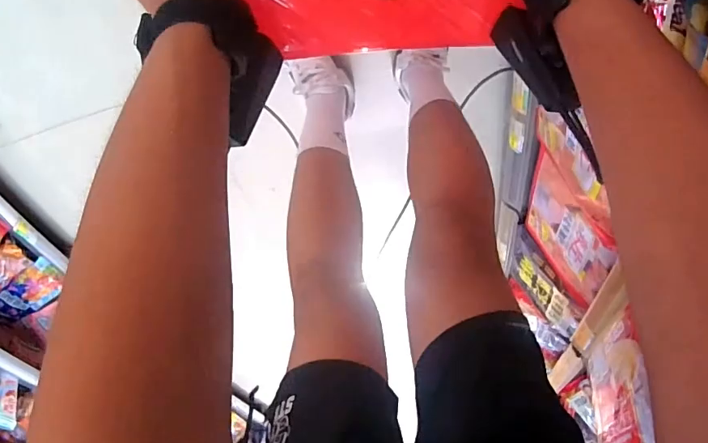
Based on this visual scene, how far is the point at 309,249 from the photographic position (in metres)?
0.695

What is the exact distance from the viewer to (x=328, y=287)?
0.664 metres

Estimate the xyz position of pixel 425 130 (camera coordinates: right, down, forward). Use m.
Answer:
(0.101, -0.128, 0.691)

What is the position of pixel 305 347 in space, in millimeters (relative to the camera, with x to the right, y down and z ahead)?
(-60, 155, 600)

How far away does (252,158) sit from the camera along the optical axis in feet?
4.039

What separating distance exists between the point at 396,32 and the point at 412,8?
2.0cm

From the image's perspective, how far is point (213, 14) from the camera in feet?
0.726

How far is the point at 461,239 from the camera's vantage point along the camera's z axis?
49.9 cm

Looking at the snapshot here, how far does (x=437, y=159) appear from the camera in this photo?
62.2cm

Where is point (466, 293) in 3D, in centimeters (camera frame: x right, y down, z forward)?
(10.8, 6.9, 46.5)

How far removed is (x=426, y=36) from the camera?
304mm

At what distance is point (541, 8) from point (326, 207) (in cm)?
52.5

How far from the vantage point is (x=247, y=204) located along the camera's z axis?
121.1 cm

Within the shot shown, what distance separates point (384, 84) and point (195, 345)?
2.682 ft

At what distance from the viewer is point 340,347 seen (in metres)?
0.606
